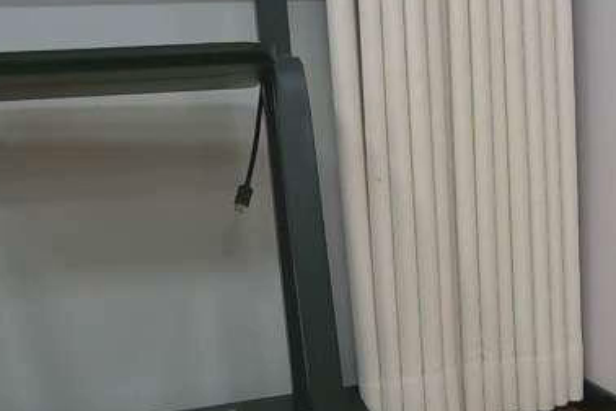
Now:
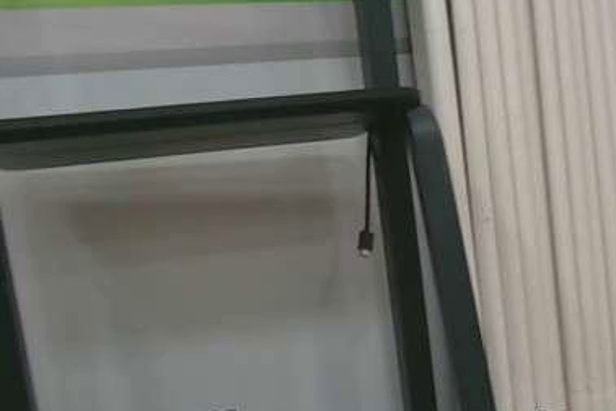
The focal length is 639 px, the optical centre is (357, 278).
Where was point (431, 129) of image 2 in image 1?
[299, 87]
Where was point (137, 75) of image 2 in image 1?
[30, 13]
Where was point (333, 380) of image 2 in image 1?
[232, 330]
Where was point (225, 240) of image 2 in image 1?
[122, 186]
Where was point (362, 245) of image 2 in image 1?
[239, 200]
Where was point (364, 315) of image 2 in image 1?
[266, 268]
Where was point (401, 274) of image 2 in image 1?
[286, 232]
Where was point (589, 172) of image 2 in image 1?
[497, 136]
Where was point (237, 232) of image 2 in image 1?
[134, 178]
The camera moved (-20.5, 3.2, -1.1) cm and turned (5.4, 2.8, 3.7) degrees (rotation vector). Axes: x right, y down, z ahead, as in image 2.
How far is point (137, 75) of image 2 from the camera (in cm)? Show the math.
Match in image 1: (30, 13)
Lens distortion: small
Corrected for the turn = (30, 13) rotated by (-5.4, -2.8, -3.7) degrees = (-14, 97)
Shift in x = -14 − 137 = -151 px
Pixels from centre = -14 − 357 = -371 px
Depth = (focal length × move right − pixels from centre × move ahead) / shift = (639 × (-20.5) − (-371) × (-1.1)) / (-151) = (-13099.5 − 408.1) / (-151) = -13507.6 / (-151) = 89.5 cm
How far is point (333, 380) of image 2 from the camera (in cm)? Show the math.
Match in image 1: (232, 330)
Lens distortion: small
Corrected for the turn = (232, 330) rotated by (-5.4, -2.8, -3.7) degrees = (203, 401)
Shift in x = 203 − 333 = -130 px
Pixels from centre = 203 − 357 = -154 px
Depth = (focal length × move right − pixels from centre × move ahead) / shift = (639 × (-20.5) − (-154) × (-1.1)) / (-130) = (-13099.5 − 169.4) / (-130) = -13268.9 / (-130) = 102.1 cm
